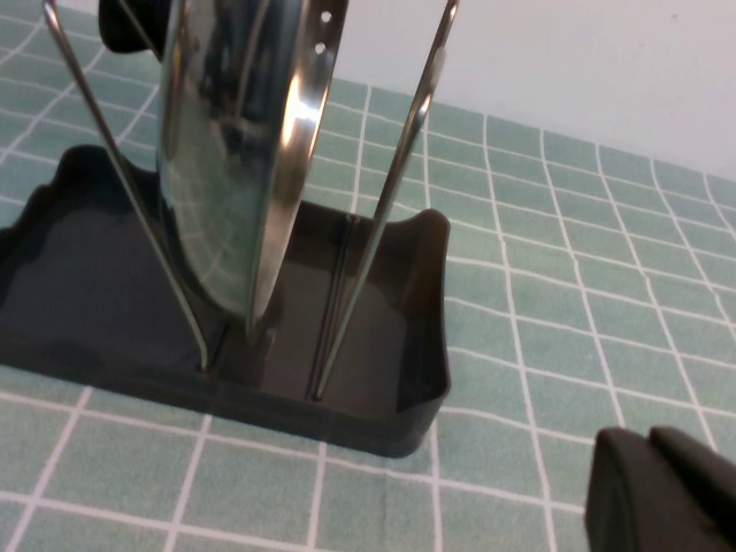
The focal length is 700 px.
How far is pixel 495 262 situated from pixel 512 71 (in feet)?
0.693

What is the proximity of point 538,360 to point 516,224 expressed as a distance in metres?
0.129

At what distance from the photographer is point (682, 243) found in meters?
0.512

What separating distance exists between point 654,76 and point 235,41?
1.576 feet

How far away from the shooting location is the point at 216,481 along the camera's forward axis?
27.6 centimetres

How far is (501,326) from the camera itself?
1.278 feet

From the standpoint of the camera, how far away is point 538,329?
0.395 metres

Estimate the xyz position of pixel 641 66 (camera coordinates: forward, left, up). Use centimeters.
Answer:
(55.7, -21.8, 17.8)

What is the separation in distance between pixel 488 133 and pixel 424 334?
0.271 meters

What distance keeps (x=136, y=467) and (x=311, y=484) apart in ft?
0.225

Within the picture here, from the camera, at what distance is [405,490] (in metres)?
0.295

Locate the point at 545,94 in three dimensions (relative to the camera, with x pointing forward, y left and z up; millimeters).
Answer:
(577, -148, 162)

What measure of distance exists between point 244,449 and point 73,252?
0.465 ft

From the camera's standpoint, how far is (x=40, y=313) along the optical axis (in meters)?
0.318

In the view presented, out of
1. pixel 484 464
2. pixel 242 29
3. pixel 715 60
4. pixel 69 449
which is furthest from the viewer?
pixel 715 60

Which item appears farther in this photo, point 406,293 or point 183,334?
point 406,293

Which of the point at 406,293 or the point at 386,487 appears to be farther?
the point at 406,293

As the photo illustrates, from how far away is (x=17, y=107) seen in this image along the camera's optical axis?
432mm

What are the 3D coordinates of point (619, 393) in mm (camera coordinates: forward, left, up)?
(372, -134, -54)

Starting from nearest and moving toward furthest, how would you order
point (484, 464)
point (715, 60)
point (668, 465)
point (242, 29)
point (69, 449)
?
point (668, 465)
point (242, 29)
point (69, 449)
point (484, 464)
point (715, 60)

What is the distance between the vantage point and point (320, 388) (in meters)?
0.304

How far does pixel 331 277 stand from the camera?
38.5 centimetres

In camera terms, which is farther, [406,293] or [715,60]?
[715,60]
